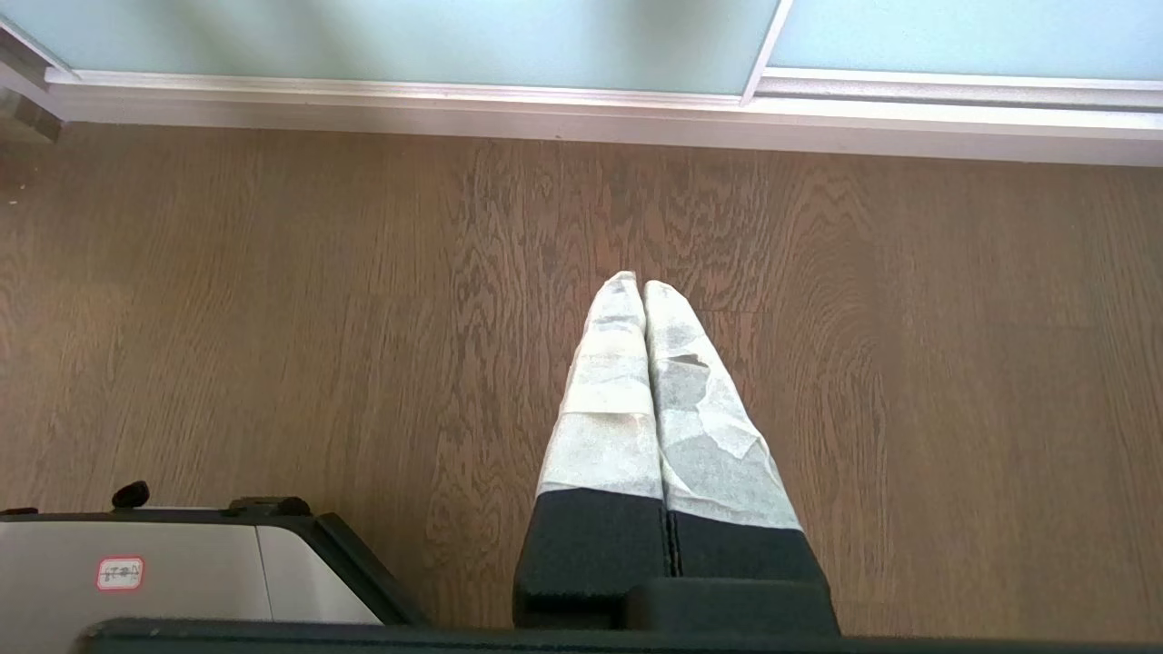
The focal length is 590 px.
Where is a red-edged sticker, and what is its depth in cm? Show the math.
Location: (119, 569)
Endpoints: (96, 574), (143, 574)
Size in pixels = 143 - 96 = 47 px
True size ≈ 3.2 cm
Depth = focal length · true size / size in pixels = 590 · 3.2 / 47 = 40.2 cm
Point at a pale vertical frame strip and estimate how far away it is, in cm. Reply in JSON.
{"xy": [760, 57], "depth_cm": 61.4}
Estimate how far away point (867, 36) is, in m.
0.586
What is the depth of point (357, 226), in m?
0.745
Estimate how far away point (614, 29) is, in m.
0.593
